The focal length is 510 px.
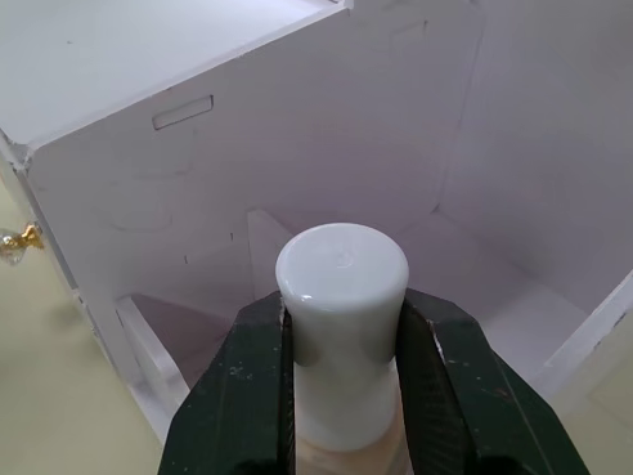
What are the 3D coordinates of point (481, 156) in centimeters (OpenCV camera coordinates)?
(7.3, -3.6, 22.8)

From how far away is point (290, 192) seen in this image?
0.19 m

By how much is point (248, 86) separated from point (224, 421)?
11.3cm

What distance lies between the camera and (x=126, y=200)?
143 mm

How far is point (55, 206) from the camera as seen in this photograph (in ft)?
0.43

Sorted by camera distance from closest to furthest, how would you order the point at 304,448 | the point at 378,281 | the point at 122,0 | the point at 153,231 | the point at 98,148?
the point at 378,281, the point at 304,448, the point at 98,148, the point at 153,231, the point at 122,0

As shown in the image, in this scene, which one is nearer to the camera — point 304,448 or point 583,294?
point 304,448

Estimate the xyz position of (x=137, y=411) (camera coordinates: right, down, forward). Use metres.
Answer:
(-0.072, 0.070, 0.198)

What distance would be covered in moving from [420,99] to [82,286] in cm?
14.5

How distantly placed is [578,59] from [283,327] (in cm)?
16.1

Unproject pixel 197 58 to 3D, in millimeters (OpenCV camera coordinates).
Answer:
(-37, -56, 160)

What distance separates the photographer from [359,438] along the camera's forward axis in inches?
4.02

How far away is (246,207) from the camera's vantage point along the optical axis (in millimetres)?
175

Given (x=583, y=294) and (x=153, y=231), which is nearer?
(x=153, y=231)

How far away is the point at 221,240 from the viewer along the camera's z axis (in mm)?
175

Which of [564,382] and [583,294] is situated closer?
[564,382]

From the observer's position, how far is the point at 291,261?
0.09m

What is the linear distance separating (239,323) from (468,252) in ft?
0.60

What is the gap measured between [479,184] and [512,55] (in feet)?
0.18

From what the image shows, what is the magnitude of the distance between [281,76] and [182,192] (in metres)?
0.05

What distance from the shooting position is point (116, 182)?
13.8 cm

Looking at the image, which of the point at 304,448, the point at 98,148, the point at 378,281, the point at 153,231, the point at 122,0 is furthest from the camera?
the point at 122,0

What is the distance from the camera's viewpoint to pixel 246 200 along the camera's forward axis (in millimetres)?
173
